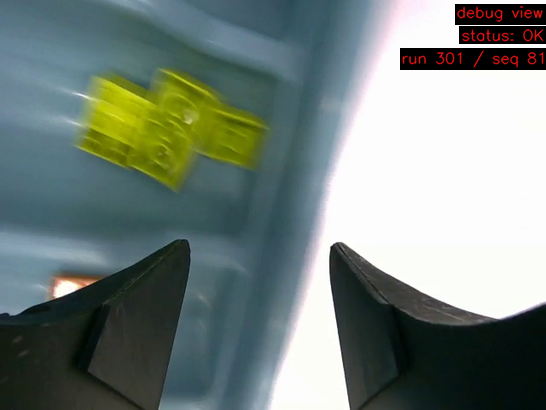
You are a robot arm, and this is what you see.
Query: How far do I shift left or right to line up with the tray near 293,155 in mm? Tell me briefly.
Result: Maybe 24 millimetres right.
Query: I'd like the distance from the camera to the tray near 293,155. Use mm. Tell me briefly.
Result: Roughly 259 millimetres.
